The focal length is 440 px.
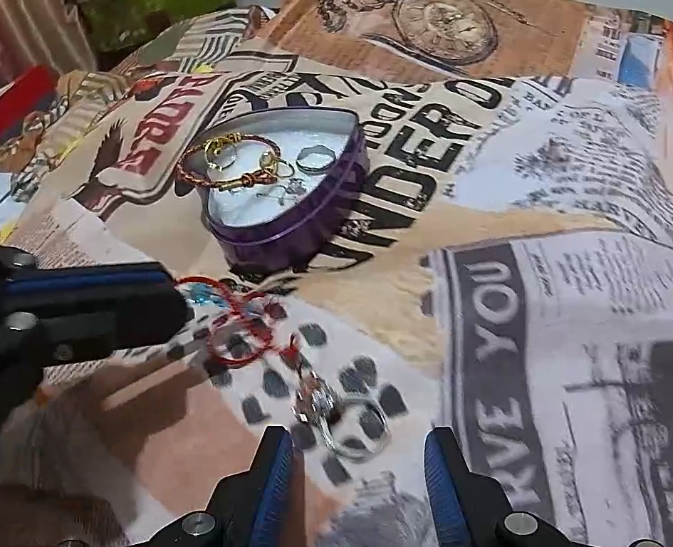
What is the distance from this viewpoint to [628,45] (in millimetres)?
467

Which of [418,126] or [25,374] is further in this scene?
[418,126]

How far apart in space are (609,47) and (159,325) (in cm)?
65.9

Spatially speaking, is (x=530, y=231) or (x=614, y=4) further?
(x=614, y=4)

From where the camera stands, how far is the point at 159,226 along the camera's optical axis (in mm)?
254

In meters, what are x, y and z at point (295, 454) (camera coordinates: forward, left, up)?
(0.124, 0.013, -0.054)

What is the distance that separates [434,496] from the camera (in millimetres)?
101

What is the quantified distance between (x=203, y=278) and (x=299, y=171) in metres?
0.07

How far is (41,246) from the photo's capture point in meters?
0.24

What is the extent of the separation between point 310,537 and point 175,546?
0.05 metres

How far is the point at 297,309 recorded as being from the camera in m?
0.16

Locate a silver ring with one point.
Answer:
(360, 432)

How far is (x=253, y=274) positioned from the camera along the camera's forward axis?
0.22 meters

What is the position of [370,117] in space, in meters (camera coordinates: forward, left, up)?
(0.280, -0.022, 0.104)

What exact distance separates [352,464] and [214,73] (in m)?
0.34

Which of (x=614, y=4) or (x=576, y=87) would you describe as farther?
(x=614, y=4)

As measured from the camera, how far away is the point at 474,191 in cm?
22.7

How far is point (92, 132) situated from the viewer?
34.4cm
